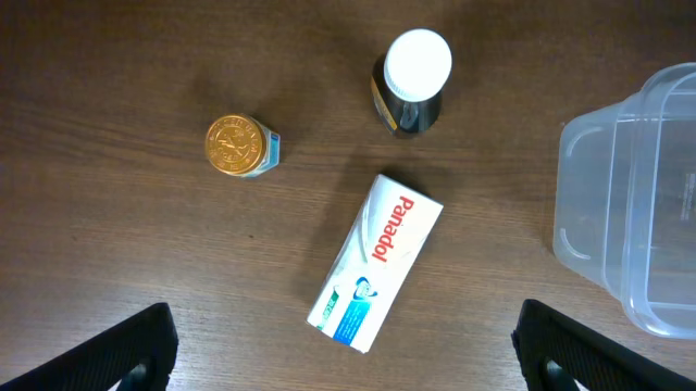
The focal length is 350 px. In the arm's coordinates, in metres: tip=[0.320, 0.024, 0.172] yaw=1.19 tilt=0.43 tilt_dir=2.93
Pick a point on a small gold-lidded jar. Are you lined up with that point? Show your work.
Small gold-lidded jar: at (243, 144)
Spot straight below the gripper: (364, 236)
Error right in the image ≈ -0.078 m
Error up in the image ≈ 0.061 m
Image right, in the arm's axes = (cos(yaw), sin(yaw)) = (cos(1.19), sin(1.19)) = (0.372, 0.928)
Image up, in the arm's axes = (-sin(yaw), cos(yaw)) = (-0.928, 0.372)
Move = error right * image right + error up * image up = -0.078 * (0.372, 0.928) + 0.061 * (-0.928, 0.372) = (-0.086, -0.050) m
Goal = tip + move = (0.320, 0.024) + (-0.086, -0.050) = (0.234, -0.026) m
Length of the move = sqrt((-0.086)^2 + (-0.050)^2) = 0.099 m
Lined up (within 0.02 m)? 0.099 >= 0.02, so no
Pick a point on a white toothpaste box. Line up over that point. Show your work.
White toothpaste box: at (397, 216)
Spot straight below the gripper: (364, 236)
Error right in the image ≈ 0.023 m
Error up in the image ≈ 0.013 m
Image right, in the arm's axes = (cos(yaw), sin(yaw)) = (cos(1.19), sin(1.19)) = (0.372, 0.928)
Image up, in the arm's axes = (-sin(yaw), cos(yaw)) = (-0.928, 0.372)
Move = error right * image right + error up * image up = 0.023 * (0.372, 0.928) + 0.013 * (-0.928, 0.372) = (-0.004, 0.026) m
Goal = tip + move = (0.320, 0.024) + (-0.004, 0.026) = (0.316, 0.050) m
Length of the move = sqrt((-0.004)^2 + 0.026^2) = 0.026 m
Lined up before the move (within 0.02 m)? 0.026 >= 0.02, so no
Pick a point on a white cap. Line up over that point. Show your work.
White cap: at (419, 54)
Spot straight below the gripper: (364, 236)
Error right in the image ≈ 0.027 m
Error up in the image ≈ 0.096 m
Image right, in the arm's axes = (cos(yaw), sin(yaw)) = (cos(1.19), sin(1.19)) = (0.372, 0.928)
Image up, in the arm's axes = (-sin(yaw), cos(yaw)) = (-0.928, 0.372)
Move = error right * image right + error up * image up = 0.027 * (0.372, 0.928) + 0.096 * (-0.928, 0.372) = (-0.079, 0.061) m
Goal = tip + move = (0.320, 0.024) + (-0.079, 0.061) = (0.241, 0.085) m
Length of the move = sqrt((-0.079)^2 + 0.061^2) = 0.100 m
Lined up before the move (within 0.02 m)? 0.100 >= 0.02, so no
